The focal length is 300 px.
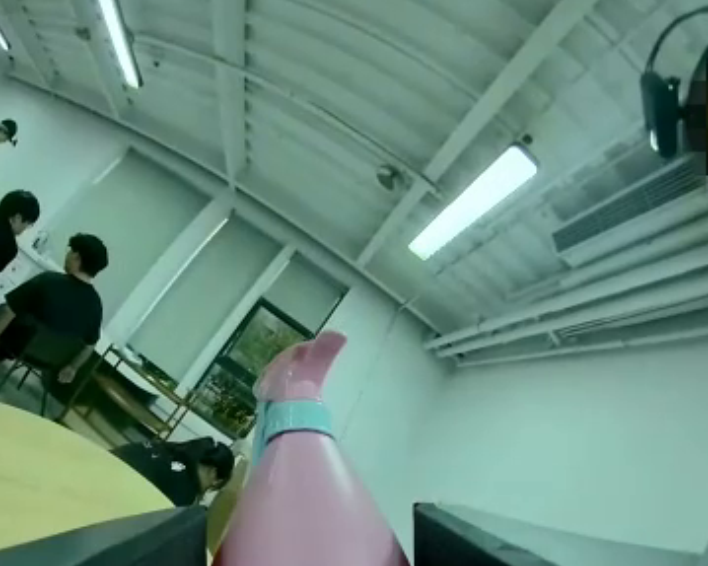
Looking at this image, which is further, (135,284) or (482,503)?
(135,284)

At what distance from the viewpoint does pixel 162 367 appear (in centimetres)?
247.1

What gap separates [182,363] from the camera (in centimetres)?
254.4

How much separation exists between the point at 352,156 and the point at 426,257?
94.2 cm

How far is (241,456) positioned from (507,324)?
2.278 m

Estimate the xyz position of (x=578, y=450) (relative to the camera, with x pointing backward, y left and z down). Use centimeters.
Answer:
(-146.1, -144.0, 91.9)

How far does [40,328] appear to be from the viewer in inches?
40.05

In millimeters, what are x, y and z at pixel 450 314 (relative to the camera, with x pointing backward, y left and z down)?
(-3147, -1022, 306)

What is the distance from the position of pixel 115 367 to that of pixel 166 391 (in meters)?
0.489

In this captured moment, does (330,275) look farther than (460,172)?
Yes

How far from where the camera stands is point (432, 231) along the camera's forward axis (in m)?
2.048

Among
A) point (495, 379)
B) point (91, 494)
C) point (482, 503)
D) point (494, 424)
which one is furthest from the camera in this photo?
point (495, 379)

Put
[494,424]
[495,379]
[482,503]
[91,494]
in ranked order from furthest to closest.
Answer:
[495,379] → [494,424] → [482,503] → [91,494]

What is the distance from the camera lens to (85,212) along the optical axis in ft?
8.870

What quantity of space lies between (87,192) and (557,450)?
5.100 m

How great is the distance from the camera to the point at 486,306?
2.721m

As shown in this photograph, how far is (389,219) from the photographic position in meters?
2.411

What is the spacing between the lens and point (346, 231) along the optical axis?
309.3 cm

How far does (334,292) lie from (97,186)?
3.121 meters

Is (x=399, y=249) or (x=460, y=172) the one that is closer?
(x=460, y=172)

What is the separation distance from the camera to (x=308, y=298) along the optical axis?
323.2 cm

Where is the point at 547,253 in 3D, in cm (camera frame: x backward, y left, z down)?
(-197.4, -131.9, -25.5)

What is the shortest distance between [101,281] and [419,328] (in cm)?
347.9
